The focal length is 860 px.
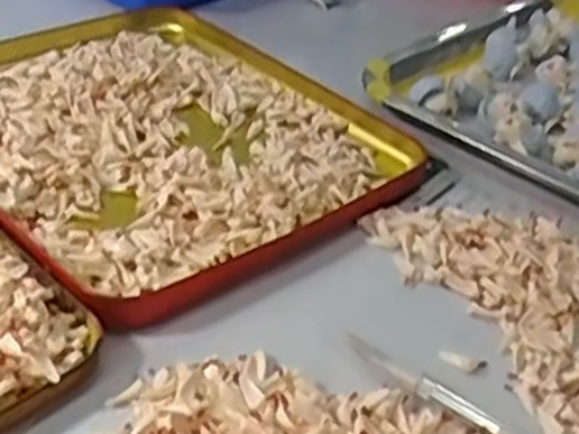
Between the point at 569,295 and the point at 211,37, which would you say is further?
the point at 211,37

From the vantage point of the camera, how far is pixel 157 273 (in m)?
0.366

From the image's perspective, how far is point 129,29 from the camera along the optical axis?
567 millimetres

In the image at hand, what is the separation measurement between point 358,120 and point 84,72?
16.0 cm

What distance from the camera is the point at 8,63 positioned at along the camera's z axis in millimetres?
524

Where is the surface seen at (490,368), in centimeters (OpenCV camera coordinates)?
(7.9, 5.9, 34.0)

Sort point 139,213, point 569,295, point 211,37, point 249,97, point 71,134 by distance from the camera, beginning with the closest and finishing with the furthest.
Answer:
point 569,295 < point 139,213 < point 71,134 < point 249,97 < point 211,37

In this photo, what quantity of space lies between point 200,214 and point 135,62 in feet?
0.503

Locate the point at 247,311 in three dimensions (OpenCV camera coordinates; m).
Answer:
(-0.017, 0.039, 0.364)

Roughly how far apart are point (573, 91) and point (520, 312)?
18.4 cm

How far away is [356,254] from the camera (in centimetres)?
39.7

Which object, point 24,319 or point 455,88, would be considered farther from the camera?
point 455,88

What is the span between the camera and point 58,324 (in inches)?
13.27

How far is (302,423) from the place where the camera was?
0.992 feet

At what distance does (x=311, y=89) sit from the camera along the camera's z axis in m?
0.503

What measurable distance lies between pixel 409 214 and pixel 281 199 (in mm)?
63

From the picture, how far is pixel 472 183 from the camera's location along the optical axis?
0.445 m

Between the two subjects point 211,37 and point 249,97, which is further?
point 211,37

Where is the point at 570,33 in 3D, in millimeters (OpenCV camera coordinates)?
(189, -124, 560)

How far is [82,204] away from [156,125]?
0.079 metres

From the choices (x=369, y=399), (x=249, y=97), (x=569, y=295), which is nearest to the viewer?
(x=369, y=399)

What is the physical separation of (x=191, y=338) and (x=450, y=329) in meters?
0.106

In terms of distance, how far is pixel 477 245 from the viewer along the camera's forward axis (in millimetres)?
387
